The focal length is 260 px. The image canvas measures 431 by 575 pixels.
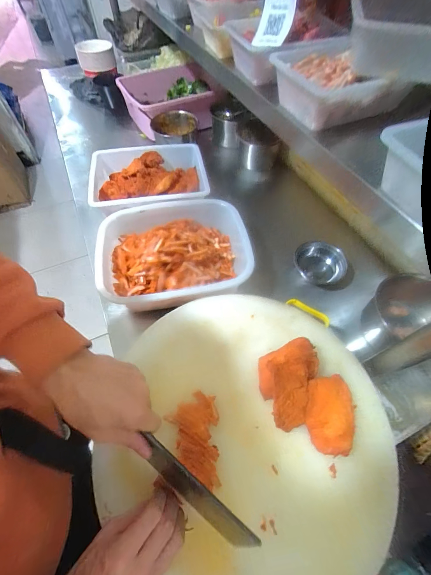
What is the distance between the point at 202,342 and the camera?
436 millimetres

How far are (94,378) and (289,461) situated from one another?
11.02 inches

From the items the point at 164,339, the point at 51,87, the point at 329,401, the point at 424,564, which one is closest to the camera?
the point at 329,401

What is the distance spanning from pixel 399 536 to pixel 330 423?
467 millimetres

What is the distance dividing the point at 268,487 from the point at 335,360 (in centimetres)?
20.9

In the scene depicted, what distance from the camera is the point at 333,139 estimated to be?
1.386 feet

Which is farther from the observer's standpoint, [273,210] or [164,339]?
[273,210]

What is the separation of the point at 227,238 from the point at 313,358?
39.0 cm

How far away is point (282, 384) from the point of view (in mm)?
356

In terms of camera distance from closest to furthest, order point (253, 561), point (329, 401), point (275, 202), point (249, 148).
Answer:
1. point (253, 561)
2. point (329, 401)
3. point (249, 148)
4. point (275, 202)

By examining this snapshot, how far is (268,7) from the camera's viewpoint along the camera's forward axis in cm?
41.9

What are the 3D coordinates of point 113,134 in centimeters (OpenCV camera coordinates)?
(-49.5, -74.2, 124.5)

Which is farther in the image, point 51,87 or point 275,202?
point 51,87

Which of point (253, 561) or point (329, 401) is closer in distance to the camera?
point (253, 561)

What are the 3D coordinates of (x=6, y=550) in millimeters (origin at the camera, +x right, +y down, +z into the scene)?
(-199, 250, 244)

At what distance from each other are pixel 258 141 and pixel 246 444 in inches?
32.79

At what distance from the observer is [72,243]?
1.93 m

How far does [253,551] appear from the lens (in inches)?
11.92

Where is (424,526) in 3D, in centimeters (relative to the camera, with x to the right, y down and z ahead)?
(44.3, 50.5, 54.3)

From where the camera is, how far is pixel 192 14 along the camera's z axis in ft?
2.30

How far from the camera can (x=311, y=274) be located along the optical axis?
0.67 m

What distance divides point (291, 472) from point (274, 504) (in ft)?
0.14

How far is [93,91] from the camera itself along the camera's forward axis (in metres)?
1.12
